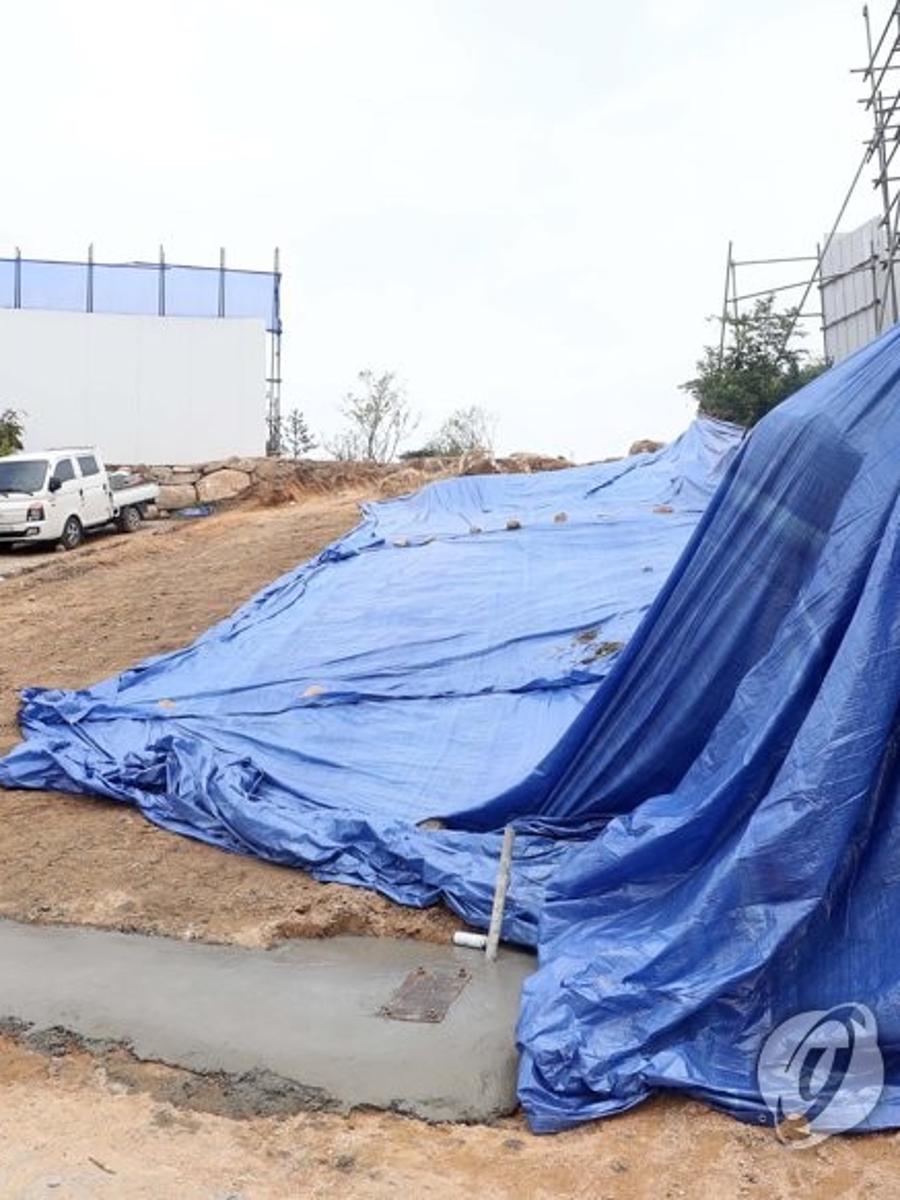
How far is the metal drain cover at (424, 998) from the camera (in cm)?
354.1
